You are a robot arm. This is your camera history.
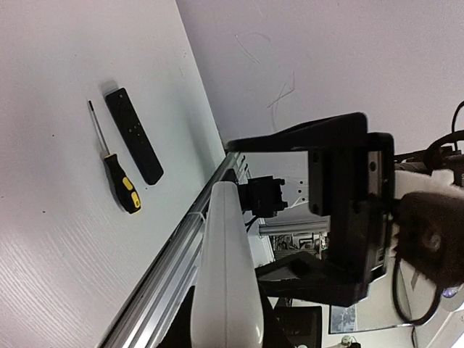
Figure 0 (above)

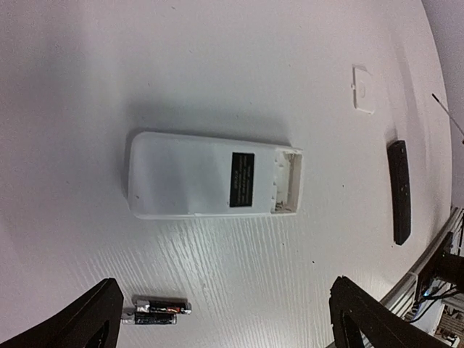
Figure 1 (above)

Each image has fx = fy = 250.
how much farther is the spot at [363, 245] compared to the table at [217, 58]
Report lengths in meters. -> 0.088
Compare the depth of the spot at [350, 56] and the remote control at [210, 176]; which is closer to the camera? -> remote control at [210, 176]
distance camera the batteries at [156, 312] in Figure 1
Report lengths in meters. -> 0.158
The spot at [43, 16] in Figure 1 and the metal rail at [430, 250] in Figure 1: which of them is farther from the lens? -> metal rail at [430, 250] in Figure 1
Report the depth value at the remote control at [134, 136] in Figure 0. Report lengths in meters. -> 0.338
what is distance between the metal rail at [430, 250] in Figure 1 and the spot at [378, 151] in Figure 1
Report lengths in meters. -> 0.333
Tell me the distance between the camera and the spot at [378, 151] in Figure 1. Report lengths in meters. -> 0.261
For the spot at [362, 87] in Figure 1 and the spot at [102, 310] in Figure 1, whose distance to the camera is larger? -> spot at [362, 87] in Figure 1
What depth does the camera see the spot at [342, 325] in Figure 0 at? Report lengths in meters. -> 3.902
